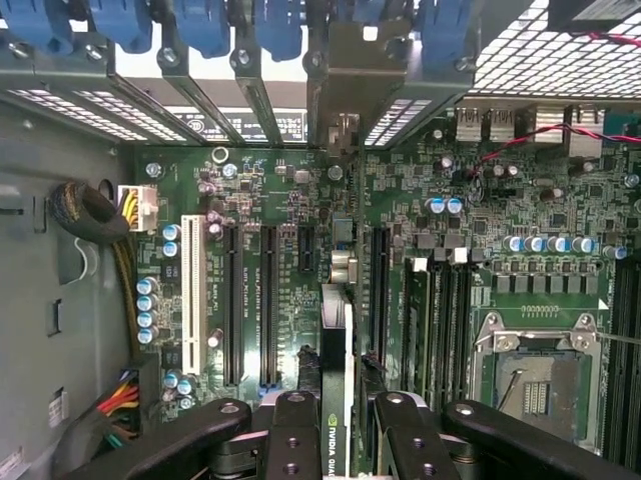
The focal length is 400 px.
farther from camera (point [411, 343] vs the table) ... Not in view.
can see the gpu ... True.
